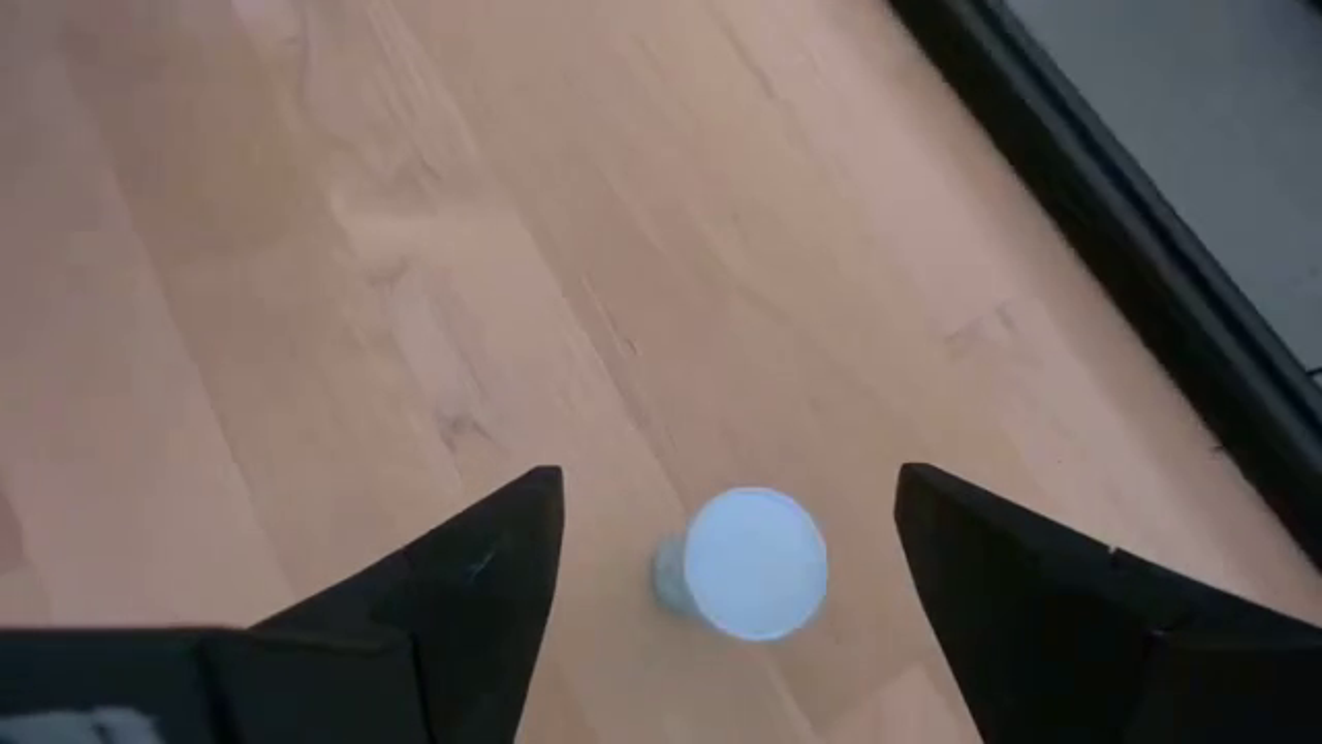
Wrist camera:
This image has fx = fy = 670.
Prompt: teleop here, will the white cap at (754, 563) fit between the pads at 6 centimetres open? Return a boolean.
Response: True

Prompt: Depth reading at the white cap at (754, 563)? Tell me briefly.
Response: Roughly 10.6 centimetres.

